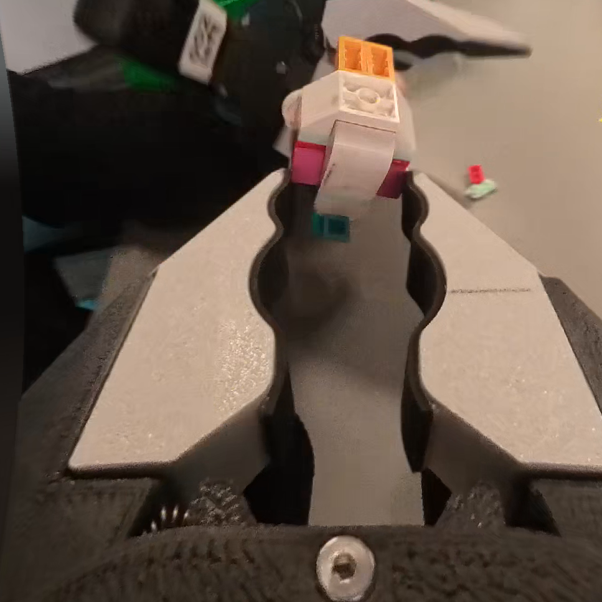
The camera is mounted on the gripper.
Question: camera to the grey table at pixel x=561, y=205 longer than camera to the spot at pixel x=345, y=12?
Options: Yes | No
Answer: Yes

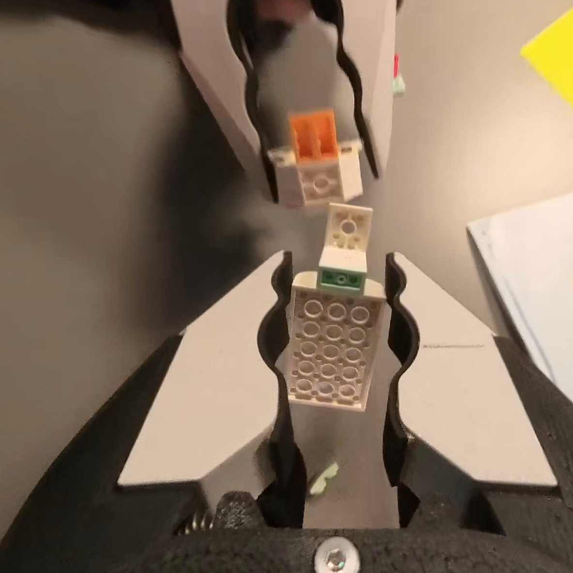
Question: camera to the small white hinge plate at pixel x=348, y=232 longer than camera to the spot at pixel x=385, y=197?
Options: No | Yes
Answer: No

